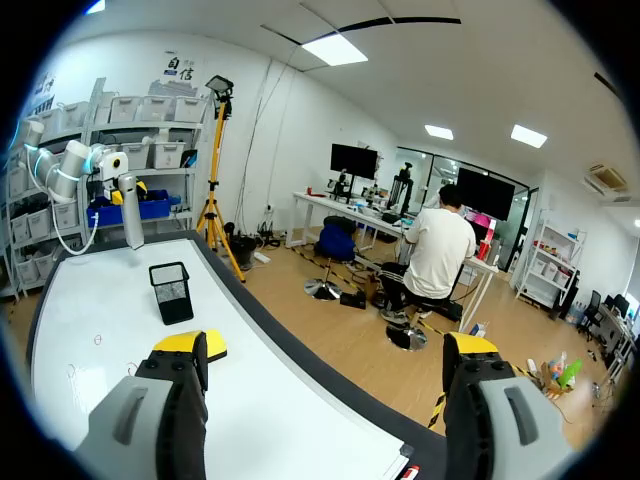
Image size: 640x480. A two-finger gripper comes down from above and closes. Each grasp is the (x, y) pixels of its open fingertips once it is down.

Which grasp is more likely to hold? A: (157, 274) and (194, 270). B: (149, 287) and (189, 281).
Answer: B

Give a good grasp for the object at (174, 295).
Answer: [[149, 286], [189, 281]]

